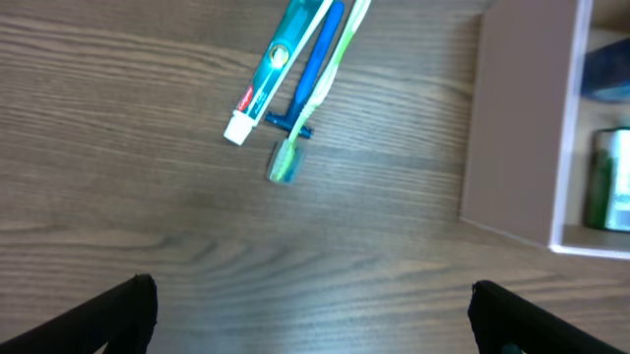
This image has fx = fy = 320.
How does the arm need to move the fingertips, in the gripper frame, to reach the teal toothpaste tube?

left by 8 mm, up by 78 mm, forward by 215 mm

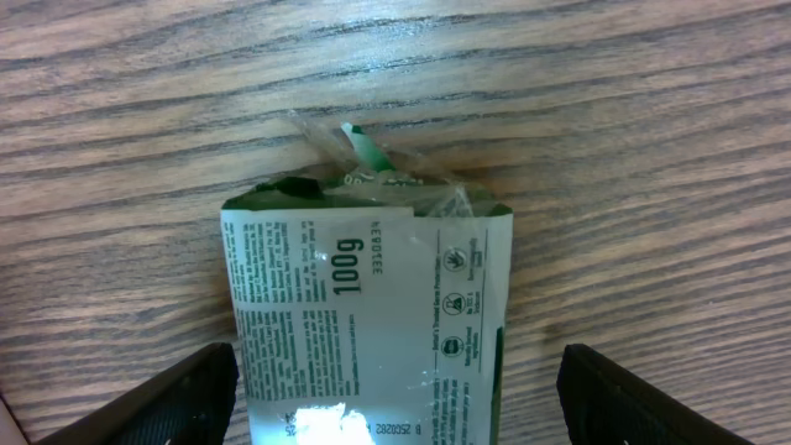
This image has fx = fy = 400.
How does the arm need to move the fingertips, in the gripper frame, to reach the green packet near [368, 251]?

left by 4 mm, up by 36 mm, back by 8 mm

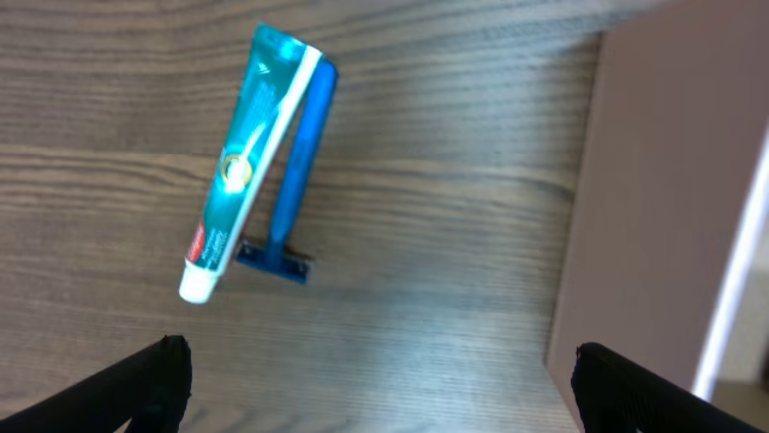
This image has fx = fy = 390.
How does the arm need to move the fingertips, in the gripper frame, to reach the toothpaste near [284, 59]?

left by 48 mm, up by 58 mm, forward by 128 mm

